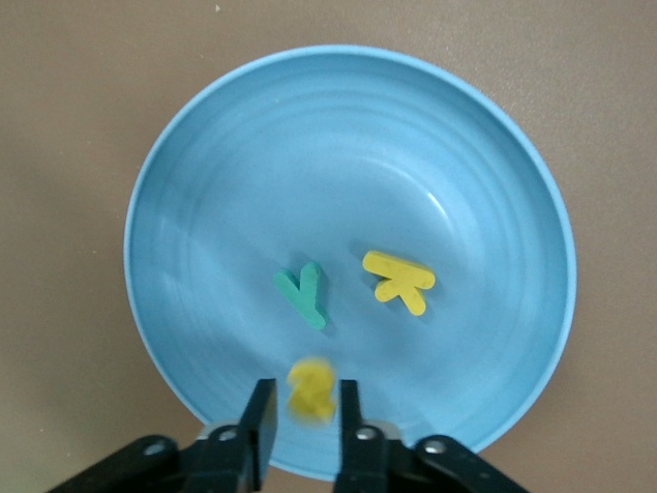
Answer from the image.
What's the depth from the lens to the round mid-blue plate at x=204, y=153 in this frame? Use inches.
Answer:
7.2
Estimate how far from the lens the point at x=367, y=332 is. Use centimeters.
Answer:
19.5
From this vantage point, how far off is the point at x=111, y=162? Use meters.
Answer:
0.208
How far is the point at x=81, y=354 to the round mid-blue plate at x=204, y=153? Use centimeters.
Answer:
15.6
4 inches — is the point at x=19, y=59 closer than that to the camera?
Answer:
No.
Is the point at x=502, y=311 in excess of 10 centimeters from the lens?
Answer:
Yes.
